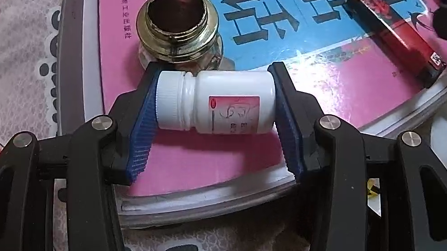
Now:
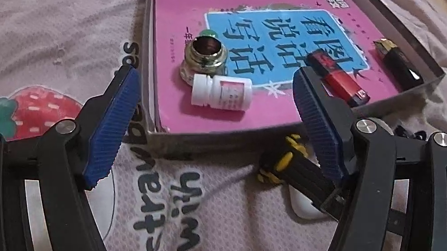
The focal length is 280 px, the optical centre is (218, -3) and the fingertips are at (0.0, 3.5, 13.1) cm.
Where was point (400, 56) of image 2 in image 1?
out of view
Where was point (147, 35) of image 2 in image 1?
out of view
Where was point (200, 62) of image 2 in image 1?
[166, 46]
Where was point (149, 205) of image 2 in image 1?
out of view
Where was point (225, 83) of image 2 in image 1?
[220, 102]
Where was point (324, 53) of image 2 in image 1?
out of view
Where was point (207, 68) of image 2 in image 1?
[182, 56]
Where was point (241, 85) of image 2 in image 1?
[252, 102]
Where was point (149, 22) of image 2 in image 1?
out of view
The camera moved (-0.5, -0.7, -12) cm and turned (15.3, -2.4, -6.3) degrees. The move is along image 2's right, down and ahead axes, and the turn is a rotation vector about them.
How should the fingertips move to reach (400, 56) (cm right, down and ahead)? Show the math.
Same point in image 1: out of view, so can't triangulate
Depth by eye ≈ 25.8 cm
Right of the camera ≈ 20.2 cm
Down from the camera ≈ 6.6 cm
From the fingertips = (right, down, depth) - fingertips = (20.2, 6.6, 25.8) - (0.0, 3.5, 13.1) = (20.2, 3.1, 12.7) cm
Between the fingers? no
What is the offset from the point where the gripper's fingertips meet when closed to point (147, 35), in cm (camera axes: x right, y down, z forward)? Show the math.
Same point in image 1: out of view, so can't triangulate
Depth by eye ≈ 26.0 cm
Right of the camera ≈ -6.8 cm
Down from the camera ≈ 3.6 cm
From the fingertips = (right, down, depth) - fingertips = (-6.8, 3.6, 26.0) - (0.0, 3.5, 13.1) = (-6.8, 0.1, 12.9) cm
Between the fingers? no
